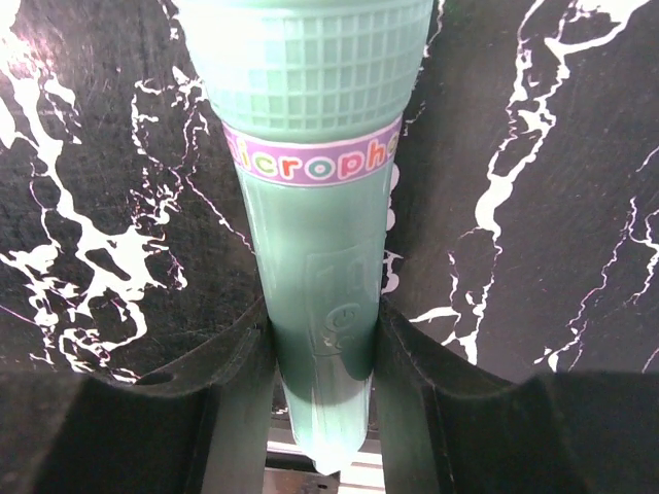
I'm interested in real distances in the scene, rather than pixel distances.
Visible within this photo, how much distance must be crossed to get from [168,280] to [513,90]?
13.0 cm

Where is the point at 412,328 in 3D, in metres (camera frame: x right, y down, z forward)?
(0.022, 0.021, 0.108)

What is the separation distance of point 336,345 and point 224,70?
74 millimetres

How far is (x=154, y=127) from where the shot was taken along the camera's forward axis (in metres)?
0.12

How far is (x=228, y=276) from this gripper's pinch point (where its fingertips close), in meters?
0.04

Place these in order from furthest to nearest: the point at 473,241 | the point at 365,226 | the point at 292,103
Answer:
the point at 473,241 > the point at 365,226 > the point at 292,103

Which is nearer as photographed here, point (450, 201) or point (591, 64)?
point (591, 64)

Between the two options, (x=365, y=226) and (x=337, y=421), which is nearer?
(x=365, y=226)

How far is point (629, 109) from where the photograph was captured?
0.10 metres

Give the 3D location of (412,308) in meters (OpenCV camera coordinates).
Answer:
(0.031, 0.022, 0.153)

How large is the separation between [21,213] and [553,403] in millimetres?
165

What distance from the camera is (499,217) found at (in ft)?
0.41

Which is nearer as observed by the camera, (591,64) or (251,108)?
(251,108)

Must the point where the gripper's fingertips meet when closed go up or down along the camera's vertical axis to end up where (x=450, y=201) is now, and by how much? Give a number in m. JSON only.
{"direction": "up", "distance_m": 0.035}

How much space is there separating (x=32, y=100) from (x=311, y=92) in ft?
0.32

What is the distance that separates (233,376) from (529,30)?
0.10 m

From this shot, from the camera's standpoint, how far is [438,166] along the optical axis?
0.385 feet

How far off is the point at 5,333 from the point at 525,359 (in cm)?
22.8

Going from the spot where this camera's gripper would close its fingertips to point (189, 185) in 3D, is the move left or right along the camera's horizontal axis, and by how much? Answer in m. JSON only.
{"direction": "left", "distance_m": 0.043}

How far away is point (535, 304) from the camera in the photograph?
0.15 m

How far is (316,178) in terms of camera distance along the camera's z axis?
75 millimetres

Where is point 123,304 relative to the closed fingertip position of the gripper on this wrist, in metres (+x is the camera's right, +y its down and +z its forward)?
(-0.082, 0.002, 0.013)

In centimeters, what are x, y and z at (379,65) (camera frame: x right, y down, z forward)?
(0.8, -2.9, 6.3)

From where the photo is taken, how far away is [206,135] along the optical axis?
0.12 meters

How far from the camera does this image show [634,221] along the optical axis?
124mm

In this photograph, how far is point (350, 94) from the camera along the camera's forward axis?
0.210ft

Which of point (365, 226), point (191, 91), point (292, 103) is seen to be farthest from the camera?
point (191, 91)
